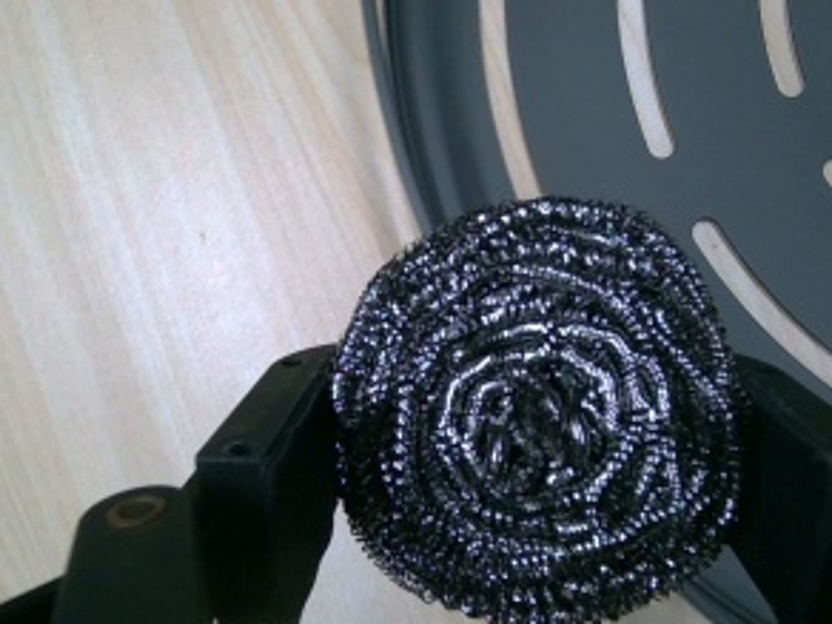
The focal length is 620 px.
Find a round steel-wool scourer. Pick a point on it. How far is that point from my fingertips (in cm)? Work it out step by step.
Where the fingertips would meet: pixel (506, 377), depth ≈ 11.2 cm
Round steel-wool scourer: pixel (539, 397), depth ≈ 7.0 cm
Forward = object depth − fingertip depth = 7.0 − 11.2 = -4.2 cm
Right of the fingertips ≈ 0.0 cm
Down from the fingertips ≈ 0.0 cm
Straight-line distance = √(forward² + right² + down²) = √((-4.2)² + 0.0² + 0.0²) = 4.2 cm
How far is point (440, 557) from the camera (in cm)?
7.2
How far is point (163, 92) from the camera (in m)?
0.189
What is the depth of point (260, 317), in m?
0.184
